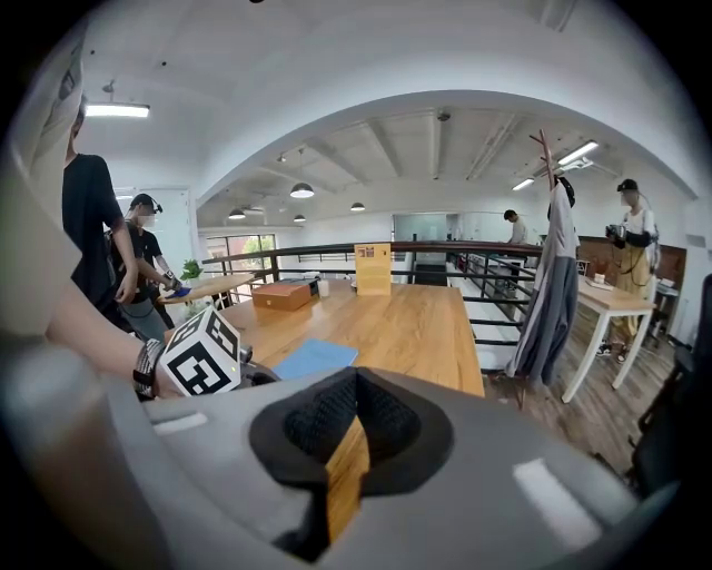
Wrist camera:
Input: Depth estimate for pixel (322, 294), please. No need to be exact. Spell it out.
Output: eighty centimetres
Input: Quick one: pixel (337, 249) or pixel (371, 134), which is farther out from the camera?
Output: pixel (371, 134)
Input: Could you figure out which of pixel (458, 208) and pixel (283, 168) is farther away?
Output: pixel (458, 208)
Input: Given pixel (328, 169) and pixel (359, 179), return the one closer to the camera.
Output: pixel (328, 169)
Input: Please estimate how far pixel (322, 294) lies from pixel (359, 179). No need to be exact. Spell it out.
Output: five hundred ninety-six centimetres
